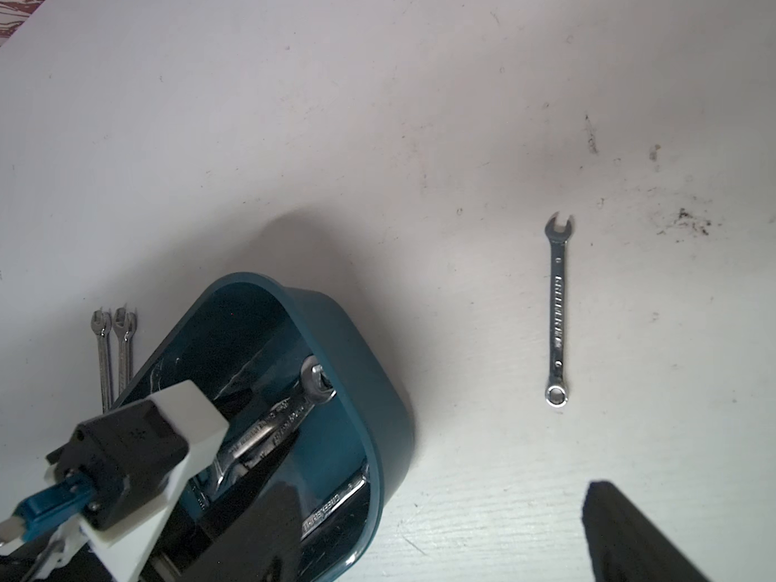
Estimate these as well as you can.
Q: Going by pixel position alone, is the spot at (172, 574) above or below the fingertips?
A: Below.
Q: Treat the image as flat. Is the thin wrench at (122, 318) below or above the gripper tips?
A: Above.
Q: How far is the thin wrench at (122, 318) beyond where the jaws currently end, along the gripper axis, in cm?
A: 23.9 cm.
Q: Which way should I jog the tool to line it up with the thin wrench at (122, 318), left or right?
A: Left.
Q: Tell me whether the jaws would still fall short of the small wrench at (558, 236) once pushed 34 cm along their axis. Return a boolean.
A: False
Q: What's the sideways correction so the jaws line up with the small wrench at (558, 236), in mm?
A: Right by 65 mm.
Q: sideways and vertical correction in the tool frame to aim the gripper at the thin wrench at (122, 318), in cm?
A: Left by 30.3 cm; down by 9.6 cm.
